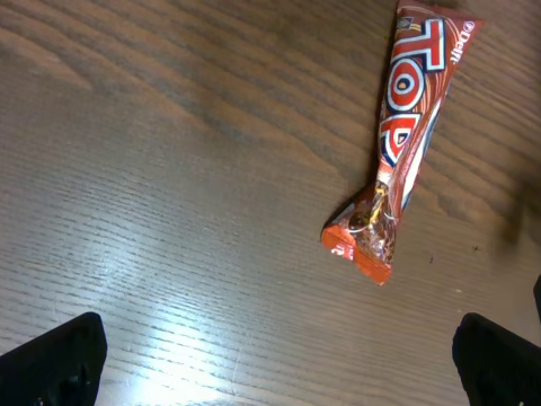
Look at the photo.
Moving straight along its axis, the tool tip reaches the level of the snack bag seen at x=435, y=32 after 167 mm.
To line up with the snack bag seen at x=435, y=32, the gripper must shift right.
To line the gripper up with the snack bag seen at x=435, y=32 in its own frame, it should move 92 mm right and 69 mm up.
